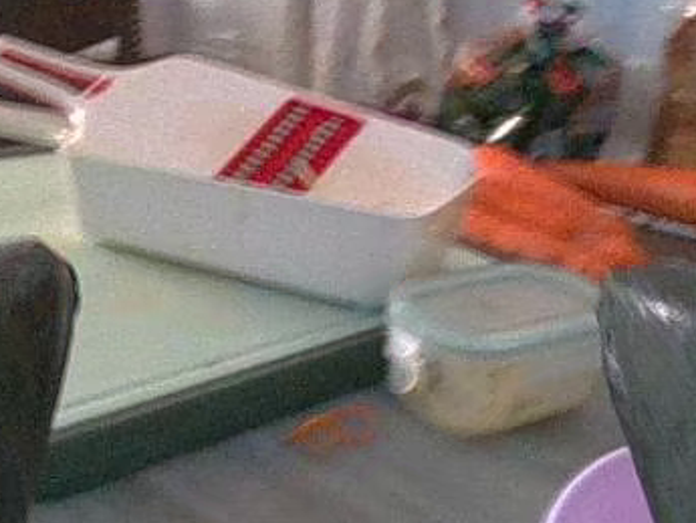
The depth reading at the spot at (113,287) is 0.357 metres.
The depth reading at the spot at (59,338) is 0.089 metres.
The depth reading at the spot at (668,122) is 0.604 metres.
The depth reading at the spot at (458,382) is 0.300 metres.
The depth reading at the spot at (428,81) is 0.885 metres.
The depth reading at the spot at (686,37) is 0.584 metres.
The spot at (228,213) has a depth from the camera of 0.365 metres.
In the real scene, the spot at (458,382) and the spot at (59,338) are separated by 0.225 metres, point to point.
